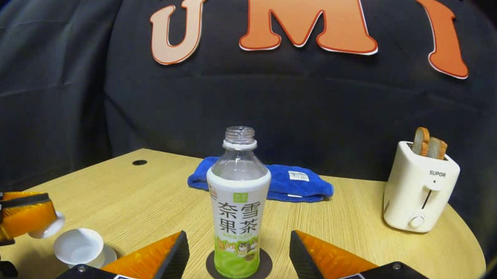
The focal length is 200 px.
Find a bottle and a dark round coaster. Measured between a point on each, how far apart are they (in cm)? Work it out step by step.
Bottle: at (239, 174), depth: about 14.8 cm
Dark round coaster: at (264, 269), depth: about 20.5 cm
Gap in the image plane: about 15.2 cm
Depth gap = 20.5 - 14.8 = 5.7 cm
Distance = sqrt(gap in the image plane^2 + depth gap^2) = sqrt(15.2^2 + 5.7^2) = 16.2 cm
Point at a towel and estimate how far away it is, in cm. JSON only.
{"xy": [297, 186], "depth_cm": 38.0}
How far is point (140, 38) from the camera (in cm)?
58.9
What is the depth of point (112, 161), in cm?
61.0
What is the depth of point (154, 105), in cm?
63.3
